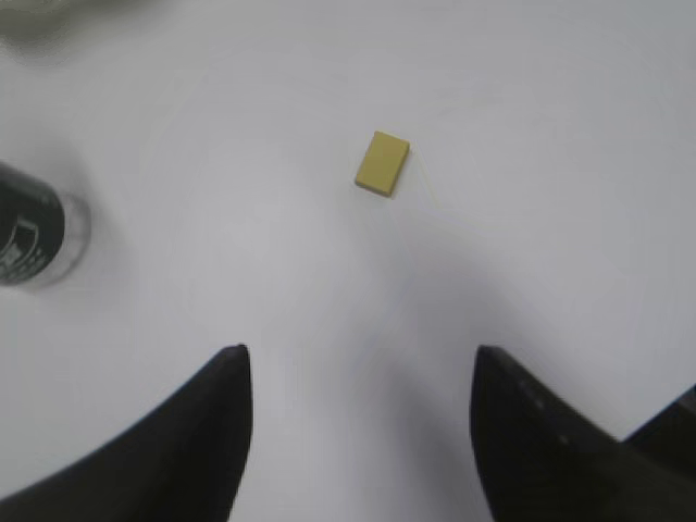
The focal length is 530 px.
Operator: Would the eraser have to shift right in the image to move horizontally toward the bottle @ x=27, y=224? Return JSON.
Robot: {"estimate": "no"}
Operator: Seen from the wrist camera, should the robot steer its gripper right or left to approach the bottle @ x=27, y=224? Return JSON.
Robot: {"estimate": "left"}
